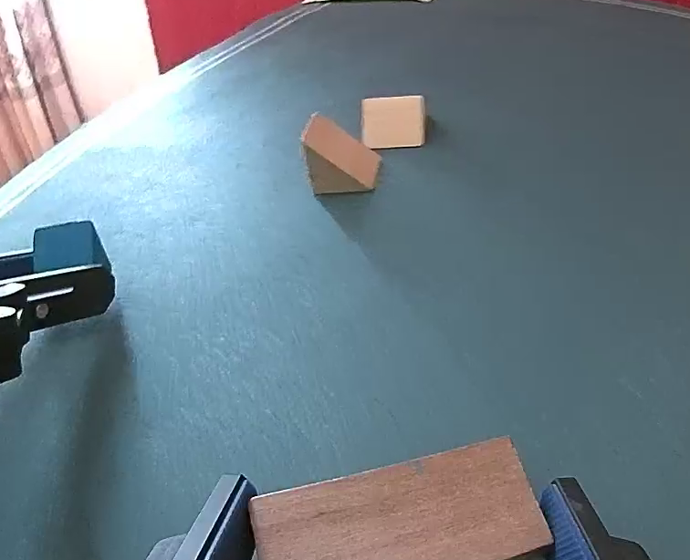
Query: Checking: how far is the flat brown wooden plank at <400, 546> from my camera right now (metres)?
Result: 0.100
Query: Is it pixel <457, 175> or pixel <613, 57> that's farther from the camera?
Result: pixel <613, 57>
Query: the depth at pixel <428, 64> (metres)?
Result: 0.361
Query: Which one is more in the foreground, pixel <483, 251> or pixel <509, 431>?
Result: pixel <509, 431>
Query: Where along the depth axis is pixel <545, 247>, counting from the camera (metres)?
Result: 0.200
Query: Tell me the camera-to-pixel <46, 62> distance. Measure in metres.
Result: 1.724
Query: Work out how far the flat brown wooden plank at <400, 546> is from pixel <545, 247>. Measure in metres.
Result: 0.135
